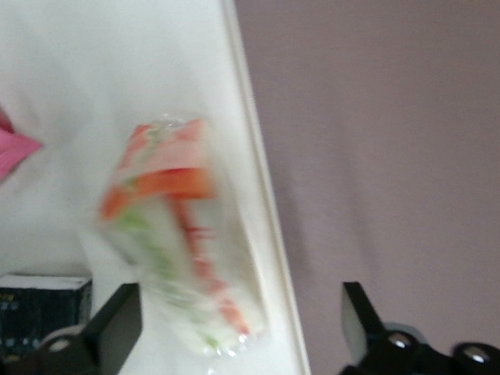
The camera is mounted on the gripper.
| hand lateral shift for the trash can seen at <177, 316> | not in frame |
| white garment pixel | white garment not visible |
| small black carton (x, y) | <34, 310> |
